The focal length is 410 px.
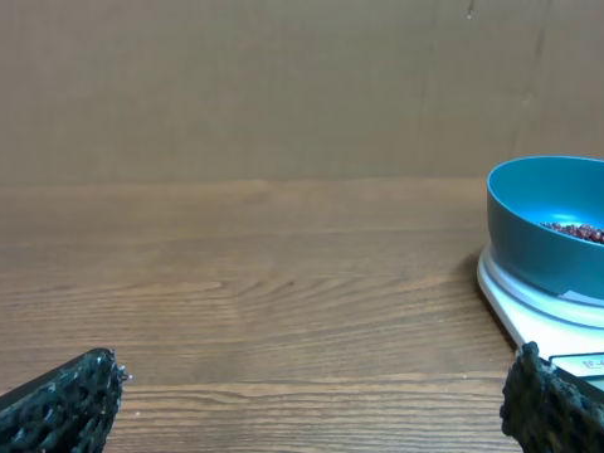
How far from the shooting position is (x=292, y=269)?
16.50 inches

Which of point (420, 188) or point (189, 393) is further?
point (420, 188)

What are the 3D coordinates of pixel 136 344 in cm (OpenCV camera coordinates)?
(-13.4, 9.6, 33.7)

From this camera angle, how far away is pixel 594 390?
0.231 feet

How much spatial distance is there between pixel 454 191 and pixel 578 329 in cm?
29.7

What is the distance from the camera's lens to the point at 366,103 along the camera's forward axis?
1.861ft

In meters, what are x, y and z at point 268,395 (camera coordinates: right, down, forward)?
(-0.023, 0.119, 0.289)

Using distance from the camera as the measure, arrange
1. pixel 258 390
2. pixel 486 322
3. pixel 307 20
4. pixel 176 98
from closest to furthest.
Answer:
pixel 258 390
pixel 486 322
pixel 307 20
pixel 176 98

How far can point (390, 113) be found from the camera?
57.4cm

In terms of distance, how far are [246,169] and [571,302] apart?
0.45 metres

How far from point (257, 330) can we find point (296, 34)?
1.246 feet

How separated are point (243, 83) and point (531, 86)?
1.304 ft

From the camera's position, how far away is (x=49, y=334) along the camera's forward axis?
0.35 metres

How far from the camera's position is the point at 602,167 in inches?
14.59

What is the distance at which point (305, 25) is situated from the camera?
519mm

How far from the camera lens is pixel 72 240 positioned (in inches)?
18.99

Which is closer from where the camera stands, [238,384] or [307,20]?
[238,384]

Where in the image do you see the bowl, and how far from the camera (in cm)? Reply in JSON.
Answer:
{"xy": [598, 232], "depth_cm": 36.8}
